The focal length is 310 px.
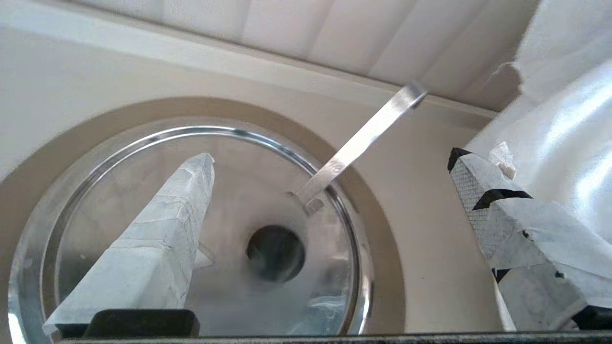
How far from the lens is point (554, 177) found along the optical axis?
219 millimetres

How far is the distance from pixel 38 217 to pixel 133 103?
0.389ft

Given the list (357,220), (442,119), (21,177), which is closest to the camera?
(21,177)

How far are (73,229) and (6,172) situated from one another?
63mm

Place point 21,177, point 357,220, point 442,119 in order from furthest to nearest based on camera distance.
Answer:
point 442,119 → point 357,220 → point 21,177

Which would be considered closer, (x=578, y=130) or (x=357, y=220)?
(x=578, y=130)

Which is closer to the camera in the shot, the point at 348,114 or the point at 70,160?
the point at 70,160

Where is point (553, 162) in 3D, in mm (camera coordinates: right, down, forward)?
(177, -8, 219)

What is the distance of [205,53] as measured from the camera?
31.7cm

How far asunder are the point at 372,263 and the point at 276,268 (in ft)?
0.303

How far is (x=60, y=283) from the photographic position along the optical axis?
18.8cm

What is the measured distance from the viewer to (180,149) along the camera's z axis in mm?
265

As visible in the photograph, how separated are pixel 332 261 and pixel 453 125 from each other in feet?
0.991

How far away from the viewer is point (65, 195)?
21.2 cm

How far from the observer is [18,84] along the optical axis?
246 mm

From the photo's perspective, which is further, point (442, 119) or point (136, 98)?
point (442, 119)

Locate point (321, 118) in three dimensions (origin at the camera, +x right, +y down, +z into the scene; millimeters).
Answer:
(15, -62, 353)

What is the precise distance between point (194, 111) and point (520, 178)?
281 mm

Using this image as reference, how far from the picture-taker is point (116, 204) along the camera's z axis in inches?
8.84

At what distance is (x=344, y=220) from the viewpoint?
0.950 feet

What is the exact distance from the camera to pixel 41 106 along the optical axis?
0.800 ft

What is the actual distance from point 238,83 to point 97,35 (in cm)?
13.5

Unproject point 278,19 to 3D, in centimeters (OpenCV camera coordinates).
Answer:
(-3.1, -16.2, 32.4)
